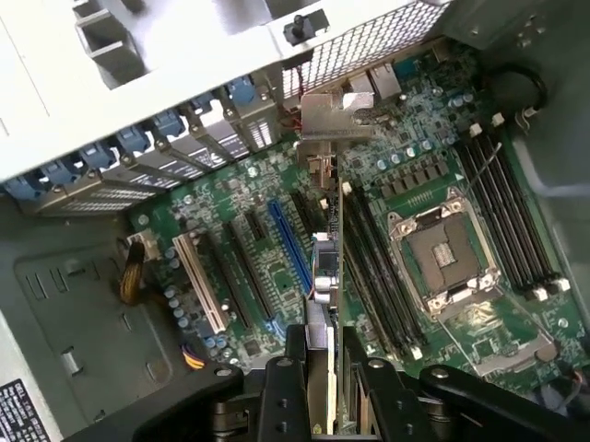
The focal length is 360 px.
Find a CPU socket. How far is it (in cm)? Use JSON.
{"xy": [441, 248], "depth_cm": 30.6}
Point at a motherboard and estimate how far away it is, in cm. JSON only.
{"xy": [455, 280], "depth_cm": 30.6}
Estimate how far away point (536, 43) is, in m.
0.240
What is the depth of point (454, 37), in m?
0.251
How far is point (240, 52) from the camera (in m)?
0.152
